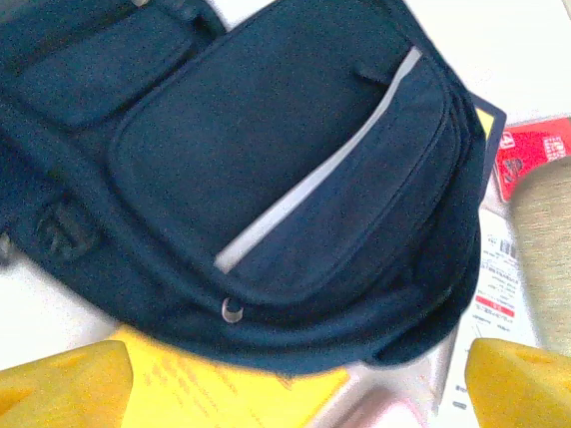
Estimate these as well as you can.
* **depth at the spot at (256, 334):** 235 mm
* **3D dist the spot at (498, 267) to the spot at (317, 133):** 254 mm
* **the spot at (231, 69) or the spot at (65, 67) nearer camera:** the spot at (65, 67)
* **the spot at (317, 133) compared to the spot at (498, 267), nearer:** the spot at (317, 133)
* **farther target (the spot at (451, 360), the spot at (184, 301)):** the spot at (451, 360)
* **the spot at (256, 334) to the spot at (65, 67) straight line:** 189 mm
